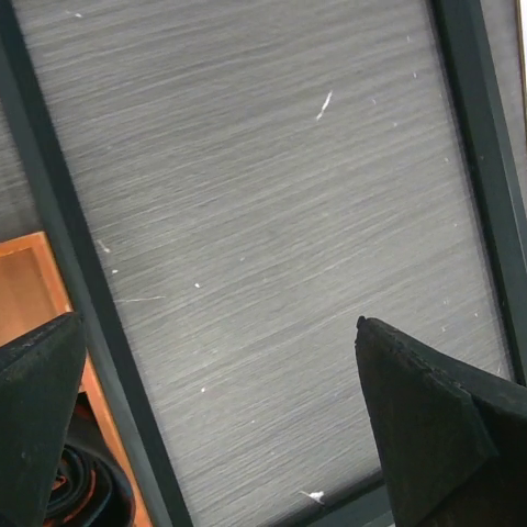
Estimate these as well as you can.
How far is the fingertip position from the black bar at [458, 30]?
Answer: Roughly 35.5 centimetres
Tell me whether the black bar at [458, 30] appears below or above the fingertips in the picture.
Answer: Above
